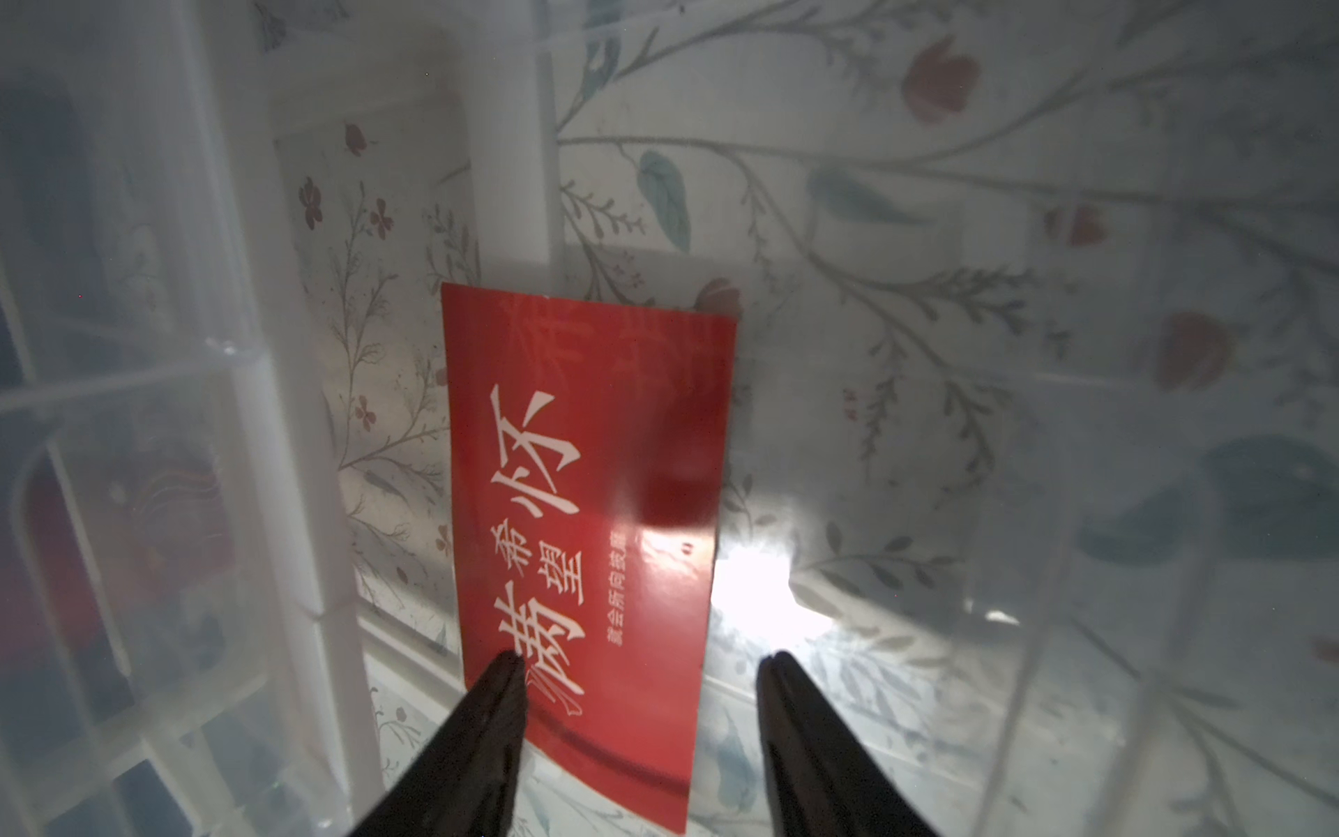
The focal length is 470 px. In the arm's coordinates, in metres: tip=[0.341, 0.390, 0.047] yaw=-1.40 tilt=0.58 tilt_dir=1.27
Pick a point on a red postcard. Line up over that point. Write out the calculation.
Red postcard: at (588, 390)
Where the gripper would land: (721, 590)
Error right in the image ≈ -0.037 m
Error up in the image ≈ 0.048 m
Image right, in the arm's axes = (cos(yaw), sin(yaw)) = (cos(-1.40), sin(-1.40)) = (0.170, -0.985)
Image up, in the arm's axes = (-sin(yaw), cos(yaw)) = (0.985, 0.170)
Move = error right * image right + error up * image up = -0.037 * (0.170, -0.985) + 0.048 * (0.985, 0.170) = (0.041, 0.045) m
New position = tip + move = (0.341, 0.390) + (0.041, 0.045) = (0.382, 0.435) m
Length of the move = sqrt(0.041^2 + 0.045^2) = 0.061 m
Lined up before moving (within 0.02 m)? 0.061 >= 0.02, so no
